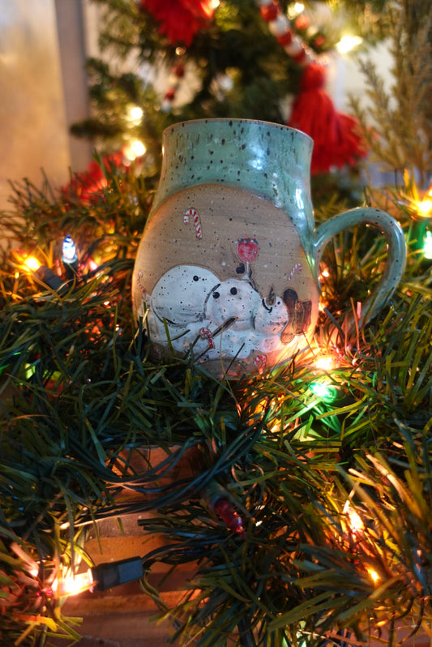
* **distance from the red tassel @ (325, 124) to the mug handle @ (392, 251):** 9.9 in
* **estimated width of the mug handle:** 1.7 in
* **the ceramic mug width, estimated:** 4.4 in
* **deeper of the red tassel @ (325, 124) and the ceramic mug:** the red tassel
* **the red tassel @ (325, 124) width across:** 1.9 in
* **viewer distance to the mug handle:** 10.5 in
